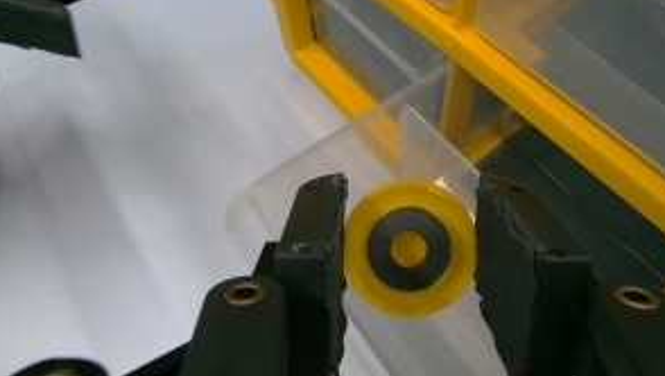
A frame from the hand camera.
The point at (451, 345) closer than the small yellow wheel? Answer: no
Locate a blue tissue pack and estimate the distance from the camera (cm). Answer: no blue tissue pack in this image
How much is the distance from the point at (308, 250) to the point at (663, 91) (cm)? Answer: 10.9
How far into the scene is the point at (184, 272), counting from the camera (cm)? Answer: 26.9
